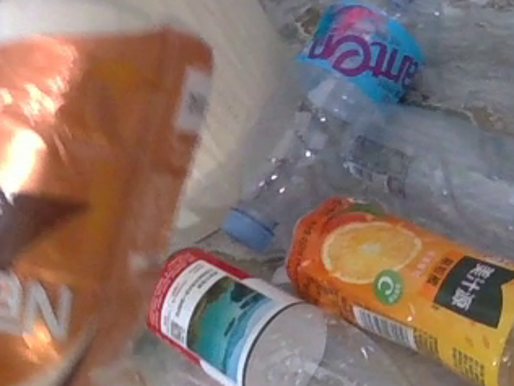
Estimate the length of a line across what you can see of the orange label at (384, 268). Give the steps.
Physical span: about 11.6 cm
Edge pixels: (297, 228), (511, 328)
Span in the image = sqrt((511 - 297)^2 + (328 - 228)^2) = 236 px
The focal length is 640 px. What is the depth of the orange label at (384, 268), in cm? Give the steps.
Depth = focal length * physical span / span in the image = 640 * 11.6 / 236 = 31.5 cm
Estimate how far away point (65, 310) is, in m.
0.142
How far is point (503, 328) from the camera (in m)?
0.256
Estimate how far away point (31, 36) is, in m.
0.133
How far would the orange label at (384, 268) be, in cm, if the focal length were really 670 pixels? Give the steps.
Depth = focal length * physical span / span in the image = 670 * 11.6 / 236 = 32.9 cm
